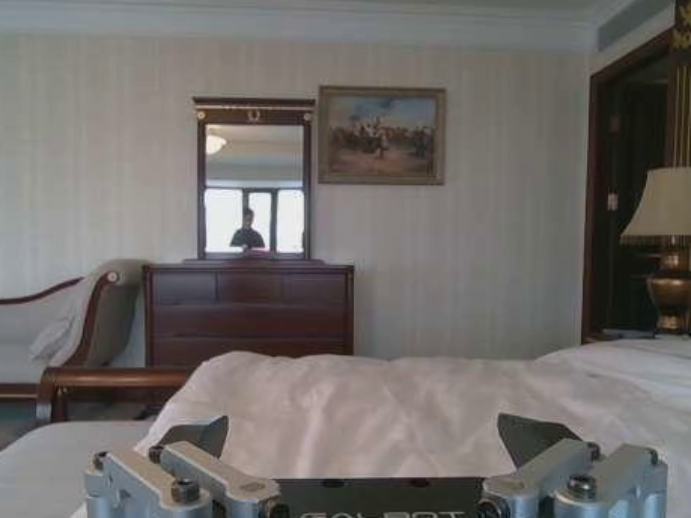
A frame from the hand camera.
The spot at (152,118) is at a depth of 146 inches.
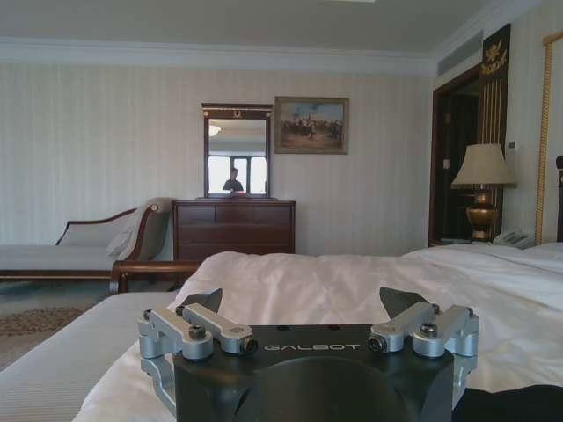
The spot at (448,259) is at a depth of 62 inches.
